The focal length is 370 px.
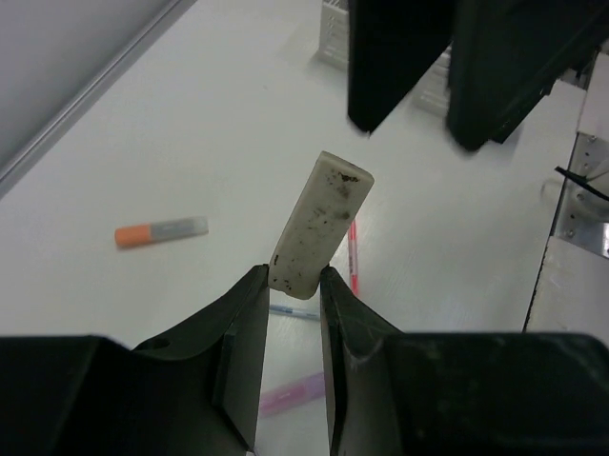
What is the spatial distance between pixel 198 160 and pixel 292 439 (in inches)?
15.30

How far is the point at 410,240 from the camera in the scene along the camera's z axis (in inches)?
20.10

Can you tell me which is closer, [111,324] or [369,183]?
[369,183]

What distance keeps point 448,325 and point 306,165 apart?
29.3cm

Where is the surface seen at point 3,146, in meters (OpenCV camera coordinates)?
(-0.430, -0.117, 0.533)

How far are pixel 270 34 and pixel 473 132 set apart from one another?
0.648m

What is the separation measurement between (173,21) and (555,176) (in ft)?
2.264

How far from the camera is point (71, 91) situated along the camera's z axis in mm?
594

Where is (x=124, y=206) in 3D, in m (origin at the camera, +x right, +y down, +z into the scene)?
(-0.249, -0.030, 0.517)

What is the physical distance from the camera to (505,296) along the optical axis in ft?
1.584

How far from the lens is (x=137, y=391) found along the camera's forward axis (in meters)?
0.045

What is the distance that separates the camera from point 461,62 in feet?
0.321

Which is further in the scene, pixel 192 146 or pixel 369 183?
pixel 192 146

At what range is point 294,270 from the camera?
138 mm

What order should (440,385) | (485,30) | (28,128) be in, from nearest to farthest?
(440,385) < (485,30) < (28,128)

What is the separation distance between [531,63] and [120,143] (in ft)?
1.885

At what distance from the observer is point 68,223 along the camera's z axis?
0.505m

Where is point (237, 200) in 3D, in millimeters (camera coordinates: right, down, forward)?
(-93, -39, 526)

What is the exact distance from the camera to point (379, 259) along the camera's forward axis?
1.634 ft

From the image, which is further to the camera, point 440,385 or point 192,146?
point 192,146

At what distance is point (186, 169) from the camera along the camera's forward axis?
543 mm

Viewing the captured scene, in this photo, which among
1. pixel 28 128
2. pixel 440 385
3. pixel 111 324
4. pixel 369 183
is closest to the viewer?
pixel 440 385

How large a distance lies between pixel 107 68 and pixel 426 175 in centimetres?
54.7
